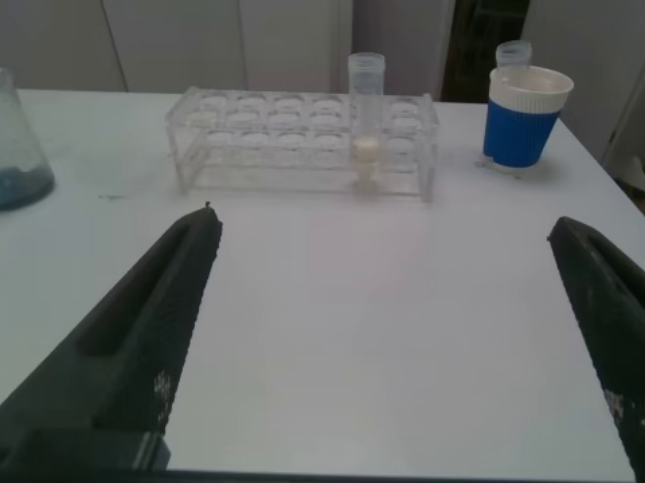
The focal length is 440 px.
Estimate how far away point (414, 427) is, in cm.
24.2
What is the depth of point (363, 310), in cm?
30.7
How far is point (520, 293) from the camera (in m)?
0.323
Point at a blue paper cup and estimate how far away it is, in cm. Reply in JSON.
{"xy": [530, 98], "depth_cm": 39.7}
